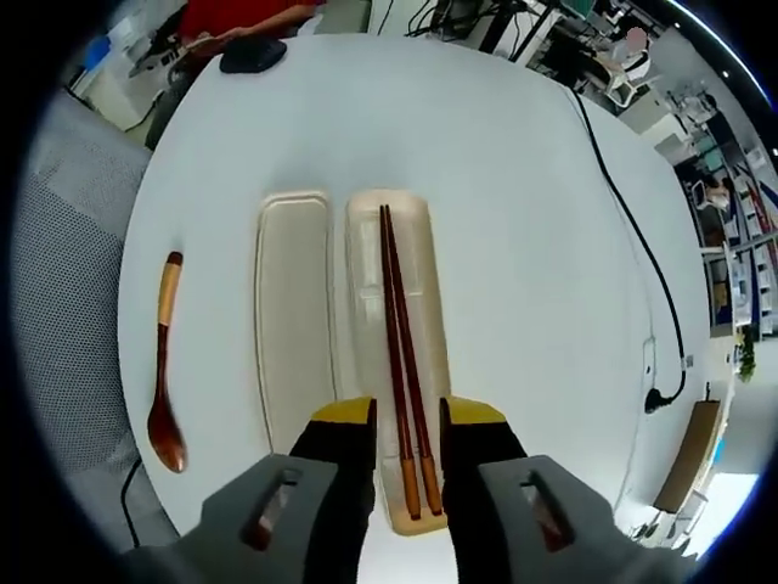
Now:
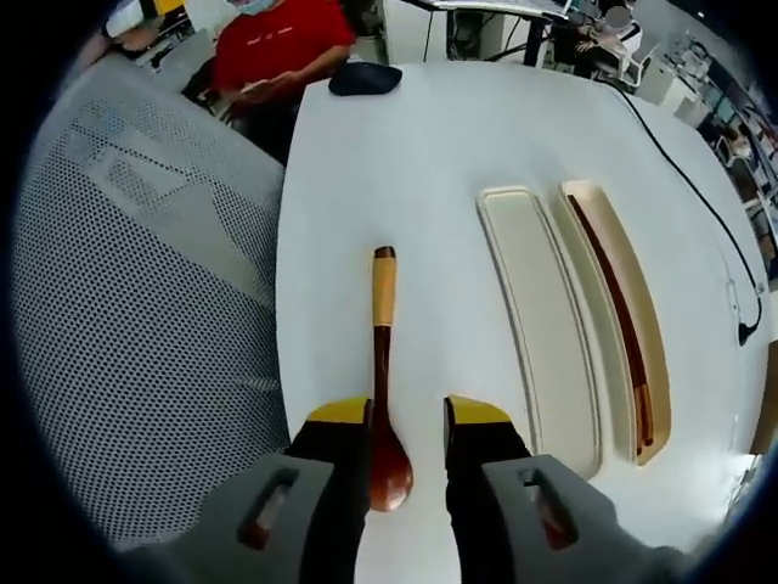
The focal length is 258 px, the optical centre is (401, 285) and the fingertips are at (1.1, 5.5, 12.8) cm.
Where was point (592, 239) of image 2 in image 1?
[389, 260]
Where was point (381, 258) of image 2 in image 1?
[170, 263]
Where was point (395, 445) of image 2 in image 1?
[170, 422]
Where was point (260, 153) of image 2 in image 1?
[135, 136]
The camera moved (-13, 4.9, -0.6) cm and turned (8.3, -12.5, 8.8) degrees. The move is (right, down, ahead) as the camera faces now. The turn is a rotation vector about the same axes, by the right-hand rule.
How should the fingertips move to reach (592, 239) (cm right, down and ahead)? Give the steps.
Match in image 1: (389, 260)
Lens distortion: too large to triangulate
Estimated depth ≈ 16.7 cm
Right of the camera ≈ 15.8 cm
Down from the camera ≈ -3.8 cm
From the fingertips = (right, down, depth) - fingertips = (15.8, -3.8, 16.7) - (1.1, 5.5, 12.8) = (14.7, -9.3, 3.9) cm
Would the fingertips close on that exact spot? no
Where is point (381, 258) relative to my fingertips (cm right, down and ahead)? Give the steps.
Match in image 1: (170, 263)
Lens distortion: too large to triangulate
Estimated depth ≈ 17.7 cm
Right of the camera = (x - centre x) × depth / focal length = (381 - 401) × 17.7 / 258 = -1.4 cm
Down from the camera = (y - centre y) × depth / focal length = (258 - 285) × 17.7 / 258 = -1.9 cm
From the fingertips = (right, down, depth) - fingertips = (-1.4, -1.9, 17.7) - (1.1, 5.5, 12.8) = (-2.5, -7.4, 4.9) cm
Would the fingertips close on that exact spot? no
